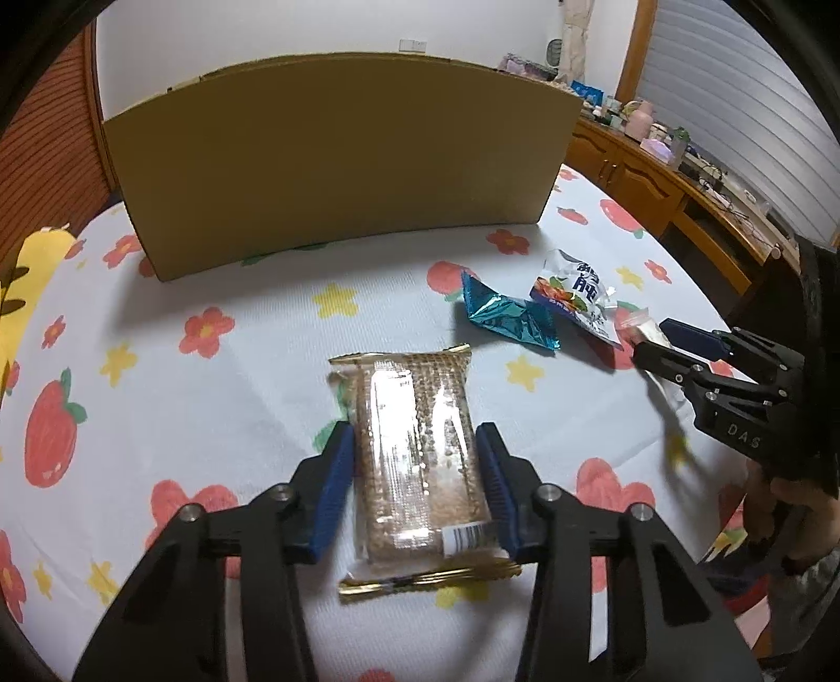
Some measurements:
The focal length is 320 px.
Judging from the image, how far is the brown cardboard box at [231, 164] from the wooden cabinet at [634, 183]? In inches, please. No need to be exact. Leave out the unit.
58

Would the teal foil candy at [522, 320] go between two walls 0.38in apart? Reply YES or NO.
NO

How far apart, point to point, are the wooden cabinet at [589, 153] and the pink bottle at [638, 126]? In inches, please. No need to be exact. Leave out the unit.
13

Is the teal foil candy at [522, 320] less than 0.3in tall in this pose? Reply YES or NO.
NO

